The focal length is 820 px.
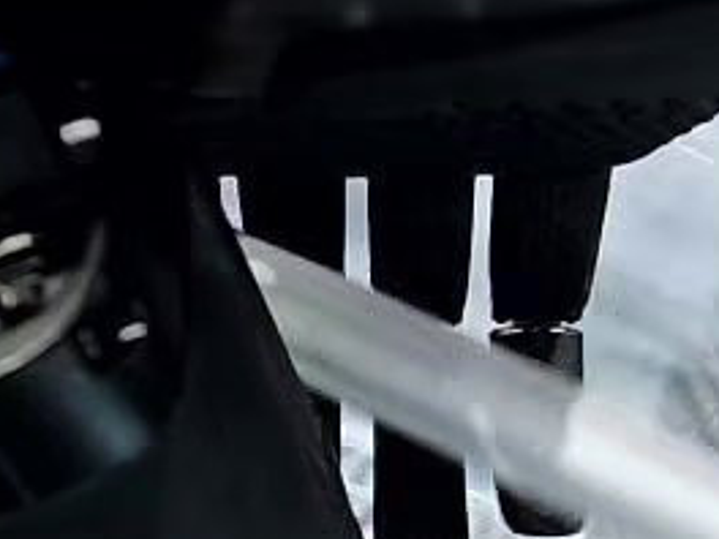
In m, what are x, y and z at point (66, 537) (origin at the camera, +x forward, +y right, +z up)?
(0.059, -0.022, -0.020)

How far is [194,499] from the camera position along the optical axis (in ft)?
0.204

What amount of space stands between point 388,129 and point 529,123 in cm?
1.2

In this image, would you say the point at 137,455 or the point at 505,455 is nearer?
the point at 137,455

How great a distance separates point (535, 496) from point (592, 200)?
0.048 m

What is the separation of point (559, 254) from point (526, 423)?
2.6 centimetres

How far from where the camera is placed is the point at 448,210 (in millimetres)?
119

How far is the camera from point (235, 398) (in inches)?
2.52

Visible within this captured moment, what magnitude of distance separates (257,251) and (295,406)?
42 mm

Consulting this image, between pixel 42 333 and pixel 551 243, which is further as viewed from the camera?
pixel 551 243

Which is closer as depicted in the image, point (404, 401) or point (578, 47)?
point (578, 47)

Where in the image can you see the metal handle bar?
(693, 524)

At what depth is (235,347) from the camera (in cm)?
6.5

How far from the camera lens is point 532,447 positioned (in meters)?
0.127

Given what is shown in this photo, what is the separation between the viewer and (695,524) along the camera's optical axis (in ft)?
0.451

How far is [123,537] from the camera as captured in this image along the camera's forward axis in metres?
0.060

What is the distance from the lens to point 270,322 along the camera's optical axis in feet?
0.238

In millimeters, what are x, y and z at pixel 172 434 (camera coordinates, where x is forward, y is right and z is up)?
(60, -14, -12)
